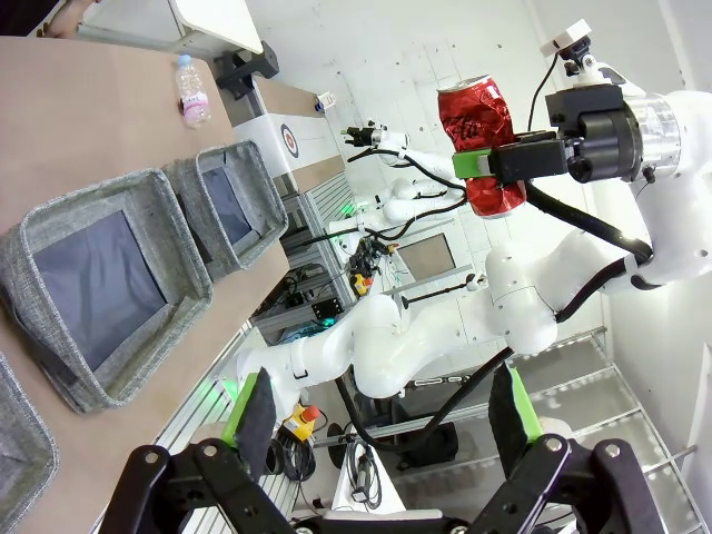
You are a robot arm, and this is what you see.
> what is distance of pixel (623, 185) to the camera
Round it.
252 cm
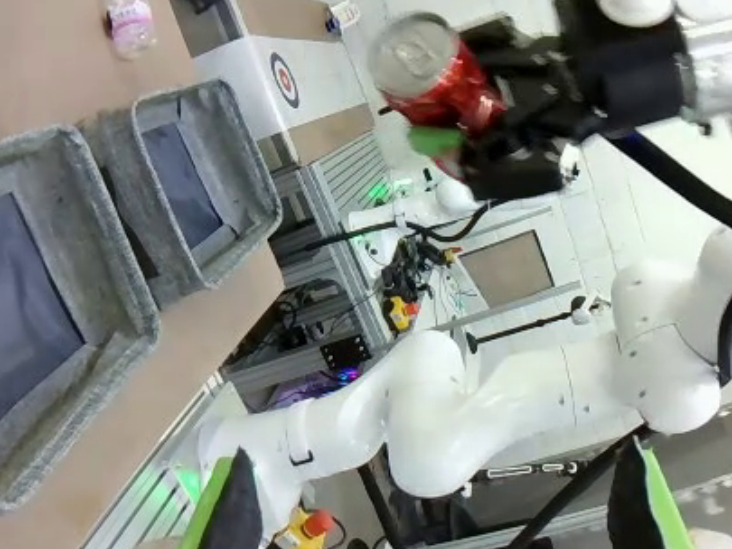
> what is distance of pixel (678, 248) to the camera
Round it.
344 cm
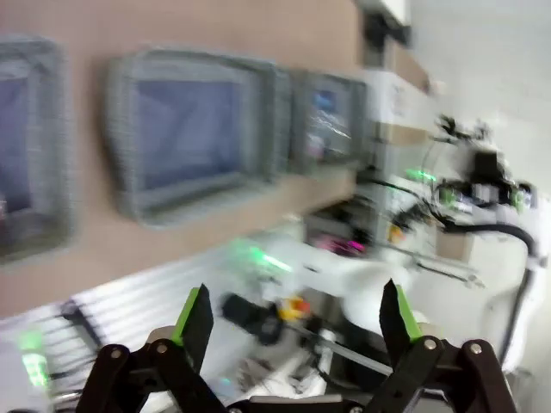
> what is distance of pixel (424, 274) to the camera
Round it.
338 cm
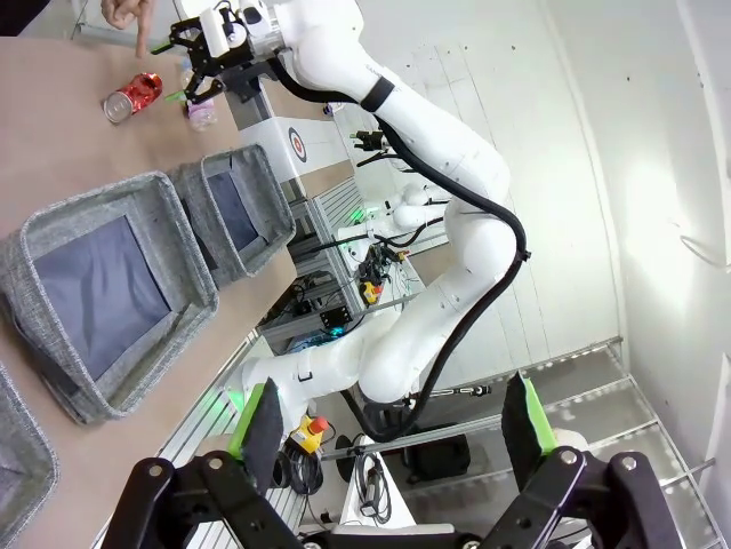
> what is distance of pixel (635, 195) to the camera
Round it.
259 cm
